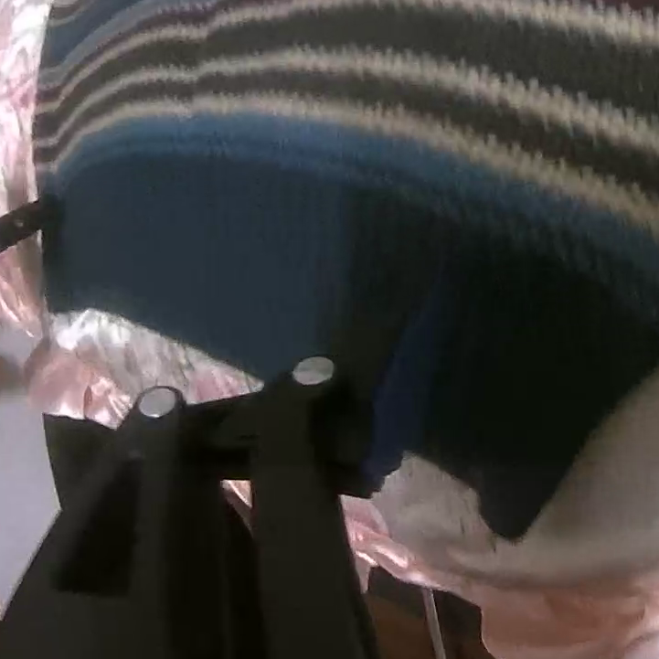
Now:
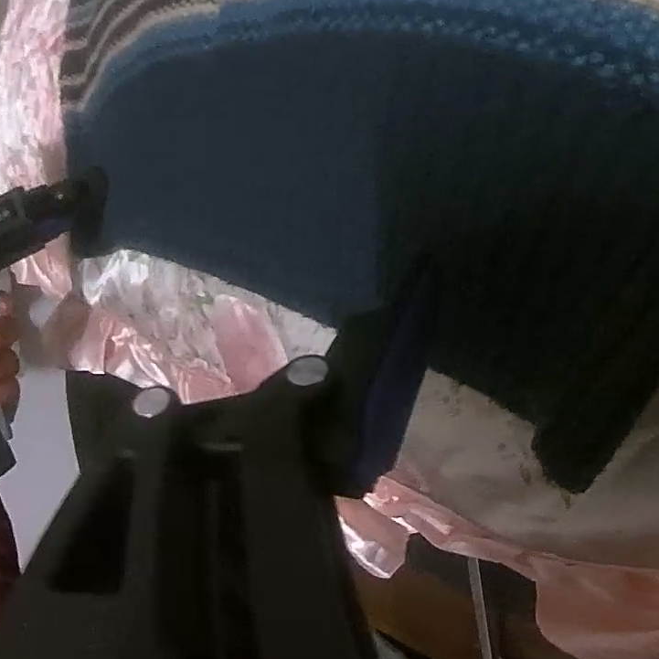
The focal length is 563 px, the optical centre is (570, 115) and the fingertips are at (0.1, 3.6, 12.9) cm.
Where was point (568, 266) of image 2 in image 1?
[493, 378]
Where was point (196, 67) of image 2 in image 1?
[172, 167]
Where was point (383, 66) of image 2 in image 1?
[341, 207]
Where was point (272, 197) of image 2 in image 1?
[250, 295]
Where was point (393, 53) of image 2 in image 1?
[350, 198]
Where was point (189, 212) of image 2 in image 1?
[171, 293]
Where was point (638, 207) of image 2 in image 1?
[544, 341]
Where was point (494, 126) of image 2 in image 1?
[433, 270]
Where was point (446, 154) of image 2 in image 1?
[396, 286]
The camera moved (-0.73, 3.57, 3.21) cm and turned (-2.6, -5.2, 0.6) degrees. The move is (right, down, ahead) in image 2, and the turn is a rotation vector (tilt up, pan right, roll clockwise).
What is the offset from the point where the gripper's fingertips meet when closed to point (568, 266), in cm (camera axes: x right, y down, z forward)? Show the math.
Match in image 1: (493, 378)
Lens distortion: too large to triangulate
Estimated depth ~ 12.0 cm
Right of the camera = (x - centre x) * depth / focal length = (568 - 570) * 12.0 / 563 = 0.0 cm
Down from the camera = (y - centre y) * depth / focal length = (266 - 115) * 12.0 / 563 = 3.2 cm
Offset = (right, down, depth) - fingertips = (0.0, 3.2, 12.0) - (0.1, 3.6, 12.9) = (-0.1, -0.4, -0.9) cm
If I closed now, would that point be between the fingertips? yes
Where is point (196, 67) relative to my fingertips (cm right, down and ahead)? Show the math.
Match in image 1: (172, 167)
Lens distortion: too large to triangulate
Estimated depth ~ 19.7 cm
Right of the camera ~ -15.6 cm
Down from the camera ~ -2.0 cm
Offset = (right, down, depth) - fingertips = (-15.6, -2.0, 19.7) - (0.1, 3.6, 12.9) = (-15.7, -5.6, 6.8) cm
If I closed now, would that point be between the fingertips? no
